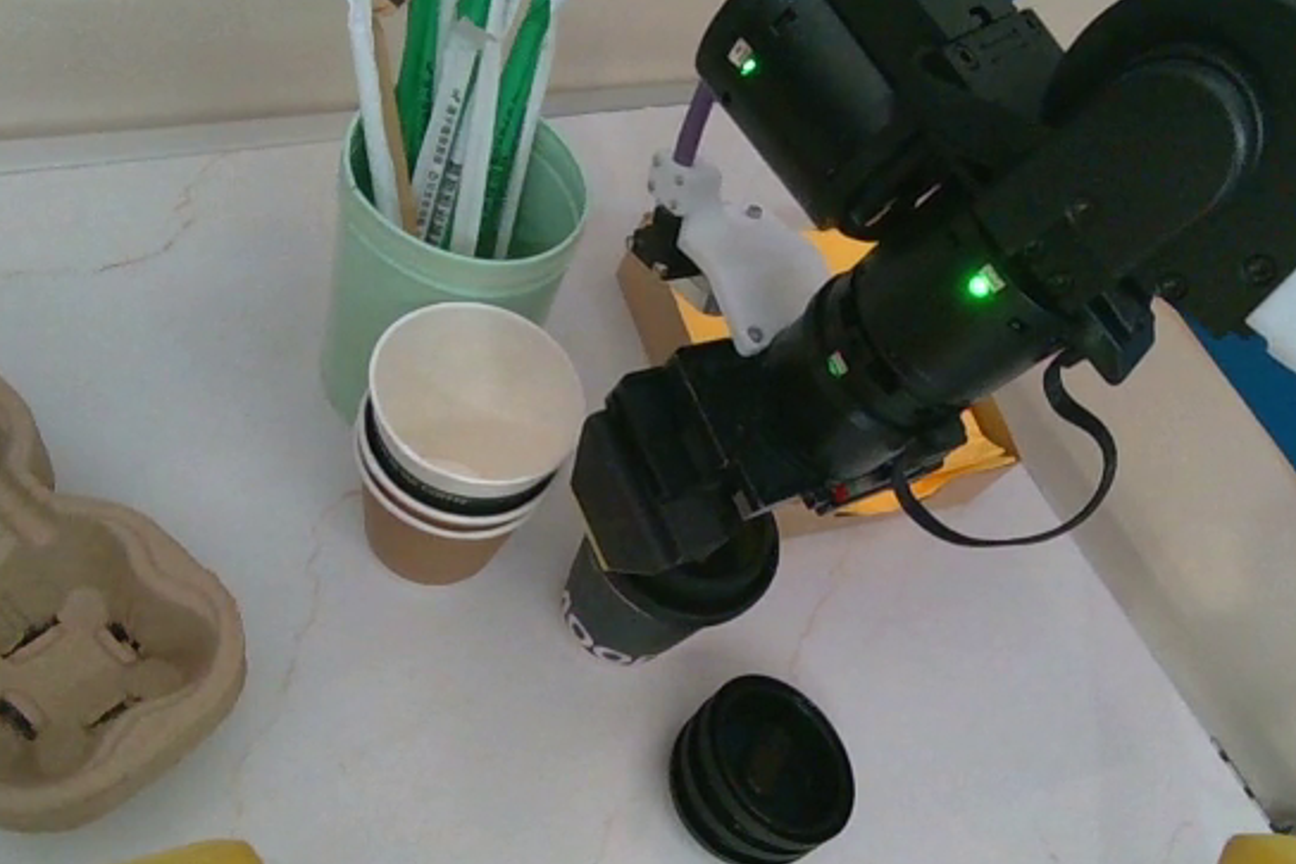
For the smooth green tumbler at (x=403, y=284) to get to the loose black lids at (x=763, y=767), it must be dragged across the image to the right.
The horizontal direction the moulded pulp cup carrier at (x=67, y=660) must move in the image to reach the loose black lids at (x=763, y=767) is right.
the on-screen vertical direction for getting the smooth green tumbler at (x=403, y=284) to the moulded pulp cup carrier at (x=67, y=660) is down
